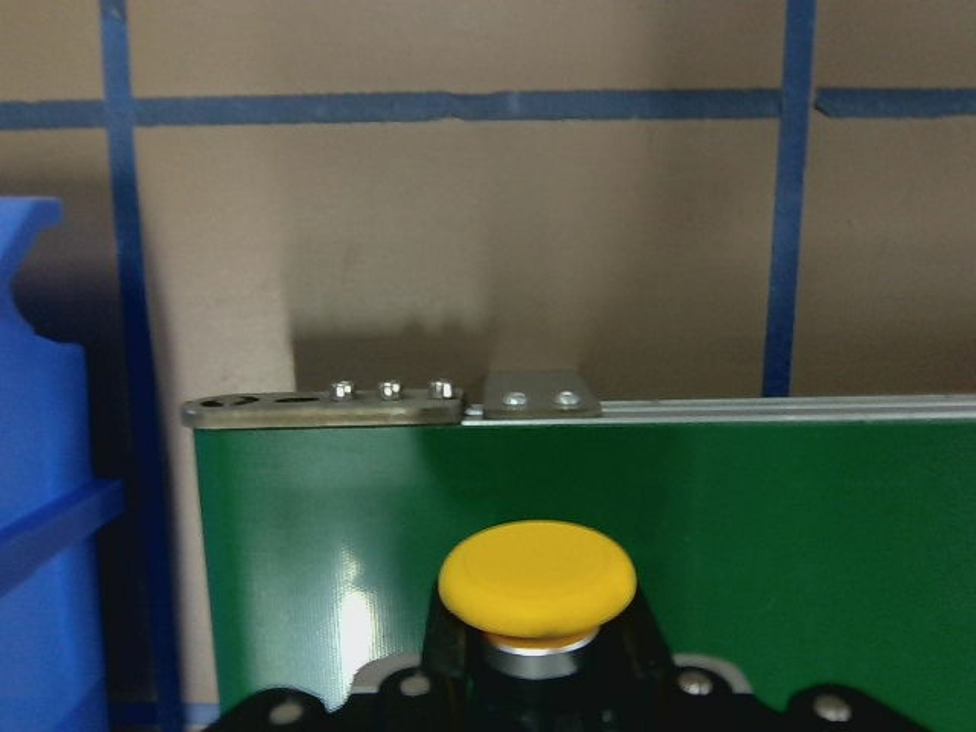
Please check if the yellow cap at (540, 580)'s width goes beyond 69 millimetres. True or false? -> false
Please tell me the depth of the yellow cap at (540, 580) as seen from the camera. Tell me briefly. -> Along the camera's viewing axis, the yellow cap at (540, 580) is 5.3 inches out.
